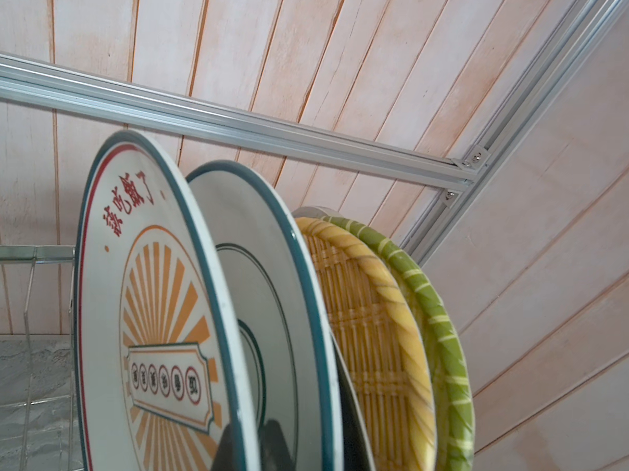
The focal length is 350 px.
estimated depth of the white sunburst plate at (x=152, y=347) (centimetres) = 15
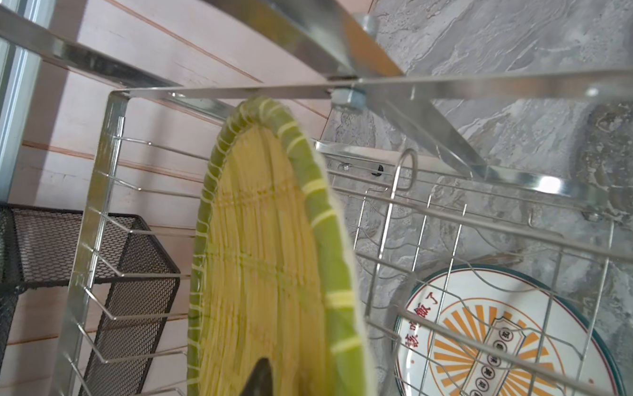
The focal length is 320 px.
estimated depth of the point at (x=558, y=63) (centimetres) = 33
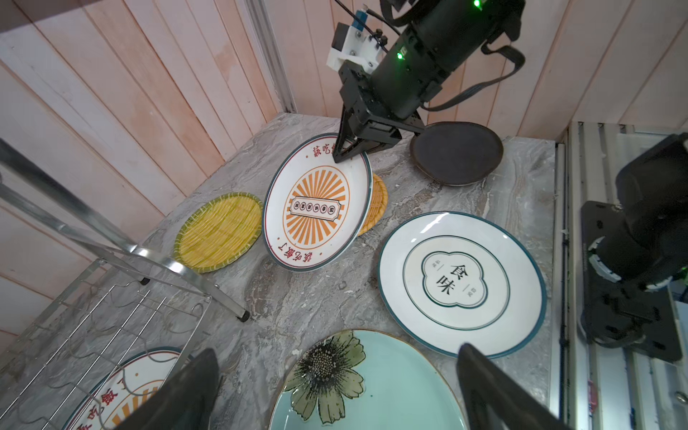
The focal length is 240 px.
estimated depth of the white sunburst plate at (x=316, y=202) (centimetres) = 32
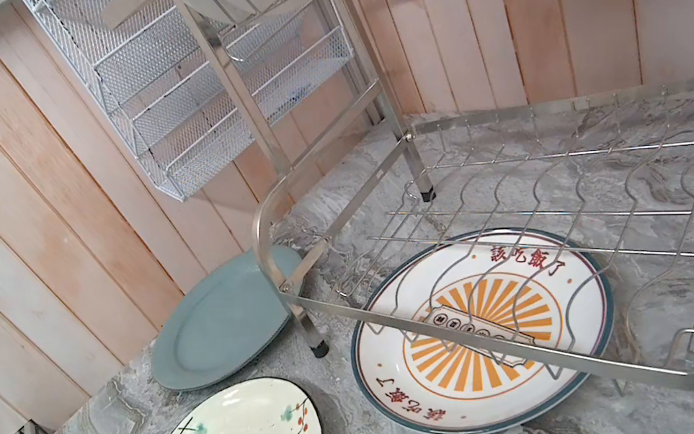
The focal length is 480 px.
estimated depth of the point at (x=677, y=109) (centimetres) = 53
